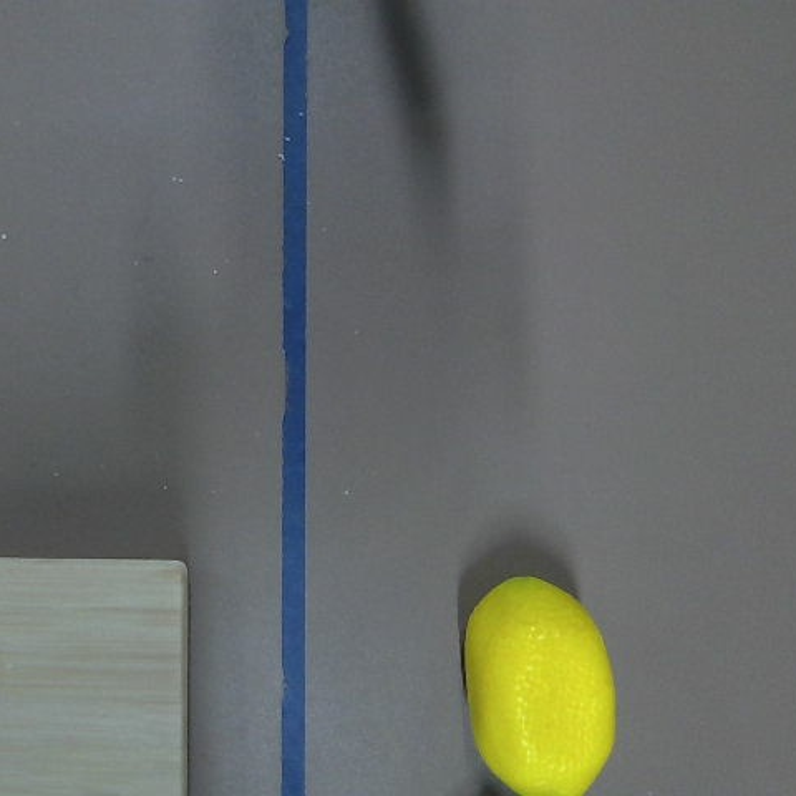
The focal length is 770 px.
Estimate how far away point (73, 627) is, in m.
0.319
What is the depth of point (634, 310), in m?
0.329
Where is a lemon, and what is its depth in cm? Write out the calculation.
Position in the image: (541, 692)
Opposite edges: (466, 686), (614, 686)
Size in the image = 614 - 466 = 148 px
Physical size ≈ 5.5 cm
Depth = focal length * physical size / size in the image = 770 * 5.5 / 148 = 28.6 cm
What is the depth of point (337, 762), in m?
0.331
